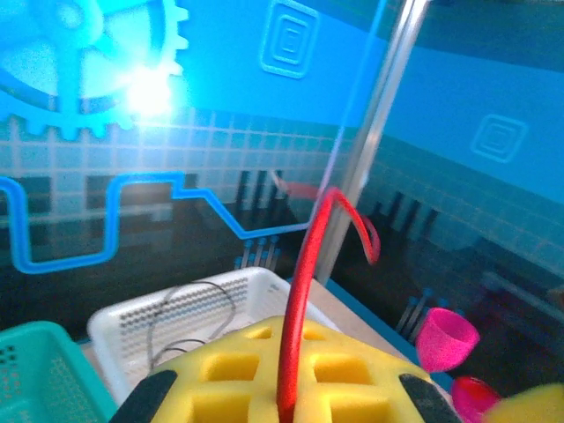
In terms of distance from the camera, by what margin does the surface at (x=490, y=113) exceed the surface at (x=268, y=366)? Measure in inches. Answer: 21.8 inches
Let me know the depth of the surface at (x=354, y=73). Measure in inches. Answer: 27.9 inches
What's the camera's distance to the back panel at pixel (x=220, y=106)? Measure in inches. Answer: 21.9 inches
What is the depth value of the surface at (x=208, y=181)? Measure in inches. Answer: 24.0 inches
How far does the surface at (x=271, y=347) lie from the point of view of this shot? Measure in inches. Answer: 2.9 inches
How far into the scene is the surface at (x=393, y=56), counting from the camera? Measure in inches. Answer: 28.6 inches
how far away is the surface at (x=385, y=192) from the camera in this shot
Measure in inches. Answer: 31.5 inches
